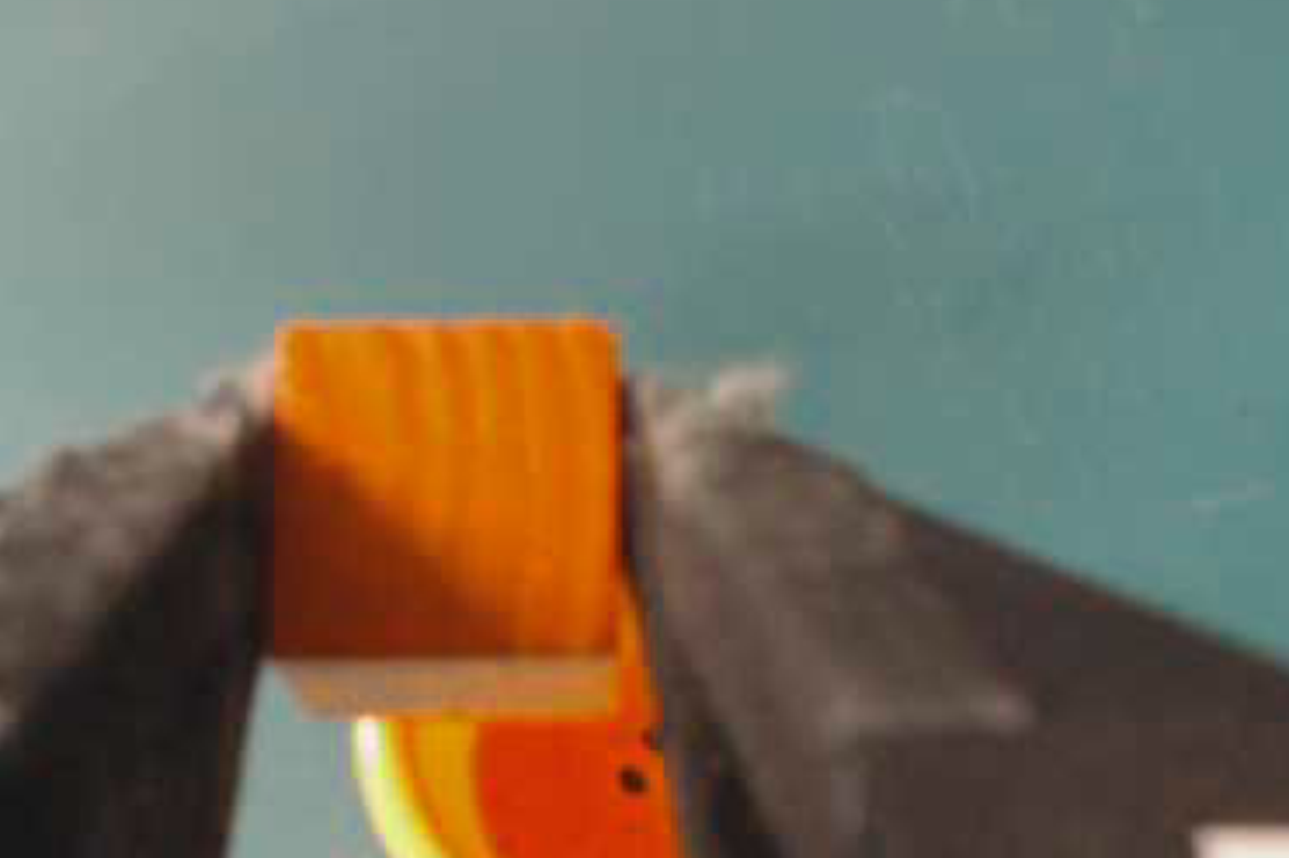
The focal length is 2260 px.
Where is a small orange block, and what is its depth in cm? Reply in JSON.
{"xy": [446, 453], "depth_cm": 14.0}
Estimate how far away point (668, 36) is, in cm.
30.5
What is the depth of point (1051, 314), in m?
0.289
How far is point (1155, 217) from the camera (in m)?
0.296
